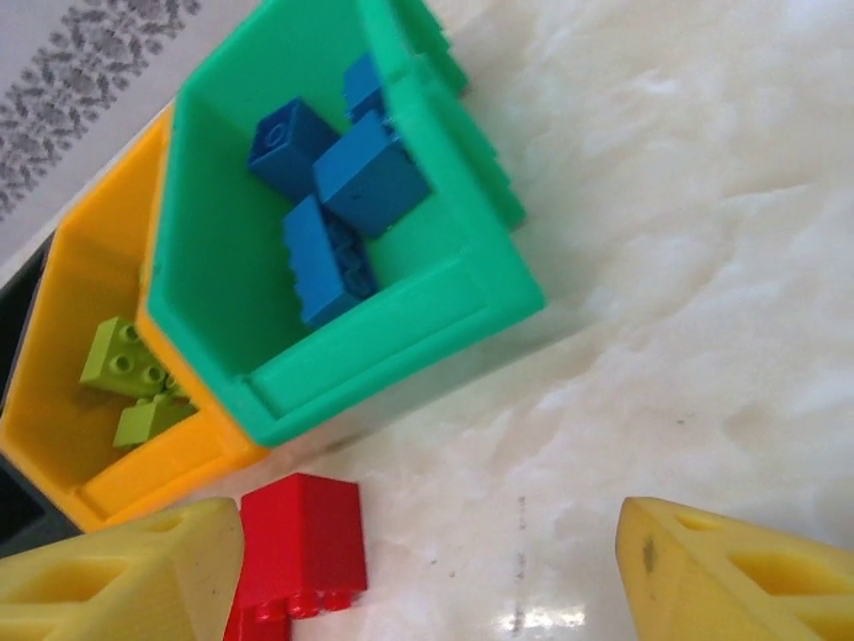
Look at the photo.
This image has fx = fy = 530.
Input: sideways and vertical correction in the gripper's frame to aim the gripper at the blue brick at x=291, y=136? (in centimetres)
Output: 6.3 centimetres left / 4.6 centimetres up
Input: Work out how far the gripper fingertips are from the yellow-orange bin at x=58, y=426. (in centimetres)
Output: Approximately 23.6 centimetres
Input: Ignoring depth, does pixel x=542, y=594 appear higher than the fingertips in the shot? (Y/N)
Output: N
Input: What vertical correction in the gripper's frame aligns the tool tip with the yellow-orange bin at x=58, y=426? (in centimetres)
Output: 7.9 centimetres down
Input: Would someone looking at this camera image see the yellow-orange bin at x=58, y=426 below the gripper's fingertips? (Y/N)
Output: N
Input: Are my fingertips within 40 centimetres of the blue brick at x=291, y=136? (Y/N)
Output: Y
